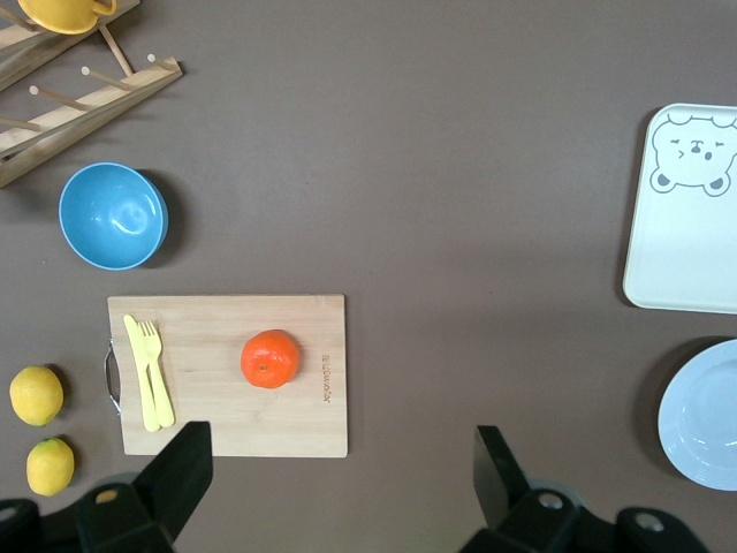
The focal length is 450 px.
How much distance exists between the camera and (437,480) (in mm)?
660

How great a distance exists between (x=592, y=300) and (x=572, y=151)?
0.668ft

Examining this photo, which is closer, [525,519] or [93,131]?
[525,519]

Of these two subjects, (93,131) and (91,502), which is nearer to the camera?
(91,502)

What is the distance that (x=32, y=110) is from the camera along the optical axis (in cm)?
59.2

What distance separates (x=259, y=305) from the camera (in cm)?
61.5

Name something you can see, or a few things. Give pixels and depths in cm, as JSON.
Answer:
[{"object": "orange", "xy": [272, 358], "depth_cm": 56.7}]

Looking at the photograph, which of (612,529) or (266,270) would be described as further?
(266,270)

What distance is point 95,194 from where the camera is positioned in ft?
1.884

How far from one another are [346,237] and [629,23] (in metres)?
0.452

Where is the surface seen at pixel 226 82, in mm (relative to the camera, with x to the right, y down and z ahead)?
(-191, -261, 581)

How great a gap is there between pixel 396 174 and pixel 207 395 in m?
0.408

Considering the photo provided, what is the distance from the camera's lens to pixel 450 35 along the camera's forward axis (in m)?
0.567

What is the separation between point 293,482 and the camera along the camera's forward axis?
0.665 metres

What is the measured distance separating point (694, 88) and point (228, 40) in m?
0.605

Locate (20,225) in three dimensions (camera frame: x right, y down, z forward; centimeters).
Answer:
(-49.0, -7.8, 61.5)

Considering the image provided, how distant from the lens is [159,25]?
57.2cm

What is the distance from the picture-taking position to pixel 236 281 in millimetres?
621
